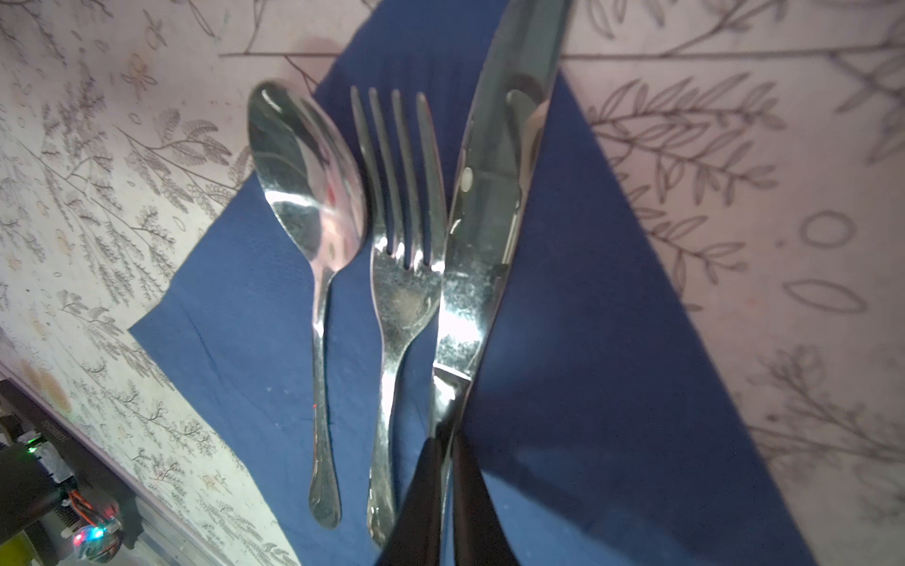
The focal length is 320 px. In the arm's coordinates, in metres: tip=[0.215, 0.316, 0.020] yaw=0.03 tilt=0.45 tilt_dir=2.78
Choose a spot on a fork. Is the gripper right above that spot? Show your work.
Fork: pixel (401, 274)
Spot straight below the gripper: (451, 444)
Gap right in the image ≈ -0.012 m
Gap up in the image ≈ 0.051 m
Image right, in the arm's axes = (cos(yaw), sin(yaw)) = (cos(0.03), sin(0.03)) = (1.000, 0.030)
Image up, in the arm's axes = (-sin(yaw), cos(yaw)) = (-0.030, 1.000)
Move = gap right × image right + gap up × image up = -0.012 × (1.000, 0.030) + 0.051 × (-0.030, 1.000) = (-0.014, 0.051) m
Goal = tip + move = (0.215, 0.316) + (-0.014, 0.051) = (0.201, 0.367) m
Length of the move = √((-0.014)² + 0.051²) = 0.053 m
Lined up (within 0.02 m)? 0.053 ≥ 0.02, so no
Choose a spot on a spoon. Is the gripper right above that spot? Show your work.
Spoon: pixel (303, 187)
Spot straight below the gripper: (451, 444)
Gap right in the image ≈ -0.034 m
Gap up in the image ≈ 0.072 m
Image right, in the arm's axes = (cos(yaw), sin(yaw)) = (cos(0.03), sin(0.03)) = (1.000, 0.030)
Image up, in the arm's axes = (-sin(yaw), cos(yaw)) = (-0.030, 1.000)
Move = gap right × image right + gap up × image up = -0.034 × (1.000, 0.030) + 0.072 × (-0.030, 1.000) = (-0.036, 0.071) m
Goal = tip + move = (0.215, 0.316) + (-0.036, 0.071) = (0.179, 0.387) m
Length of the move = √((-0.036)² + 0.071²) = 0.080 m
Lined up (within 0.02 m)? 0.080 ≥ 0.02, so no
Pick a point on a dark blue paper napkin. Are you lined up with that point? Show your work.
Dark blue paper napkin: pixel (612, 367)
Spot straight below the gripper: (451, 444)
Gap right in the image ≈ 0.040 m
Gap up in the image ≈ 0.036 m
Image right, in the arm's axes = (cos(yaw), sin(yaw)) = (cos(0.03), sin(0.03)) = (1.000, 0.030)
Image up, in the arm's axes = (-sin(yaw), cos(yaw)) = (-0.030, 1.000)
Move = gap right × image right + gap up × image up = 0.040 × (1.000, 0.030) + 0.036 × (-0.030, 1.000) = (0.039, 0.037) m
Goal = tip + move = (0.215, 0.316) + (0.039, 0.037) = (0.254, 0.353) m
Length of the move = √(0.039² + 0.037²) = 0.054 m
Lined up (within 0.02 m)? 0.054 ≥ 0.02, so no
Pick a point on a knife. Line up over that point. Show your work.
Knife: pixel (494, 196)
Spot straight below the gripper: (451, 444)
Gap right in the image ≈ 0.012 m
Gap up in the image ≈ 0.071 m
Image right, in the arm's axes = (cos(yaw), sin(yaw)) = (cos(0.03), sin(0.03)) = (1.000, 0.030)
Image up, in the arm's axes = (-sin(yaw), cos(yaw)) = (-0.030, 1.000)
Move = gap right × image right + gap up × image up = 0.012 × (1.000, 0.030) + 0.071 × (-0.030, 1.000) = (0.010, 0.071) m
Goal = tip + move = (0.215, 0.316) + (0.010, 0.071) = (0.225, 0.387) m
Length of the move = √(0.010² + 0.071²) = 0.072 m
Lined up to begin with (within 0.02 m)? 0.072 ≥ 0.02, so no
